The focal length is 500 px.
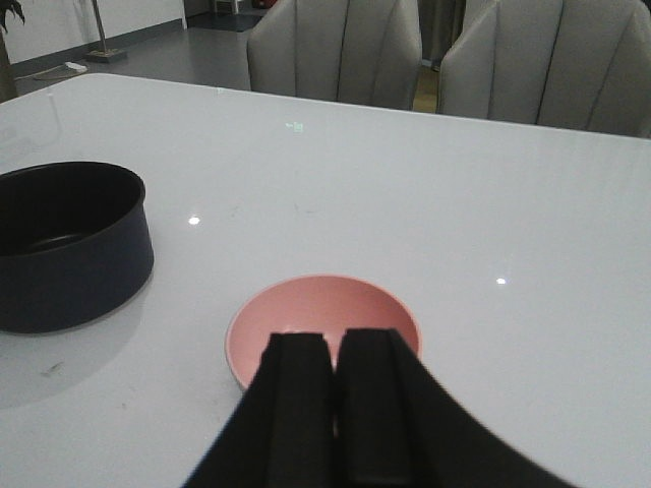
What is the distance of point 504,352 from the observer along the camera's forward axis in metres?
0.41

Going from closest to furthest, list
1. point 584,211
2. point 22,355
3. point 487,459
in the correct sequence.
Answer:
1. point 487,459
2. point 22,355
3. point 584,211

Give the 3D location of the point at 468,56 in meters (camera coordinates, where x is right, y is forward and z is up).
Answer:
(0.337, 1.164, 0.406)

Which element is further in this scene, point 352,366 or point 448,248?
point 448,248

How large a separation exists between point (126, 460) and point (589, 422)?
0.32m

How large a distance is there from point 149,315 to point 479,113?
1.01 m

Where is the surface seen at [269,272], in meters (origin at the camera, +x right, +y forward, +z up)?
(-0.054, 0.500, -0.041)

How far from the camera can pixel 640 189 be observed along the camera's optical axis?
0.65 meters

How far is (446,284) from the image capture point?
1.597 feet

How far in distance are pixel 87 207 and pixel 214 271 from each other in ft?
0.53

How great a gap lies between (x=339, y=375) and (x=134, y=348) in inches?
14.20

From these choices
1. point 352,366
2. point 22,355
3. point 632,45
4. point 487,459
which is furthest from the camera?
point 632,45

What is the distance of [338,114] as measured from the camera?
88.9 centimetres

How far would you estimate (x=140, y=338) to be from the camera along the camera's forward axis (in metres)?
0.42

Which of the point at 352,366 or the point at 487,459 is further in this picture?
the point at 352,366

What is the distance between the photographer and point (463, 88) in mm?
1182

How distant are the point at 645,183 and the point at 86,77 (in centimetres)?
103.4

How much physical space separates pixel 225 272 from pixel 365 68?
99.2 centimetres

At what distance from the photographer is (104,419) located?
358 millimetres

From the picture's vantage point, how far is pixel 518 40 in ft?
3.87

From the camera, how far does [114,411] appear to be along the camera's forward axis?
1.194 feet

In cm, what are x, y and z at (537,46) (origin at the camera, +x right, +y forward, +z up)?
(50.1, 117.7, 43.3)

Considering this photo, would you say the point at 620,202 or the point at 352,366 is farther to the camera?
the point at 620,202
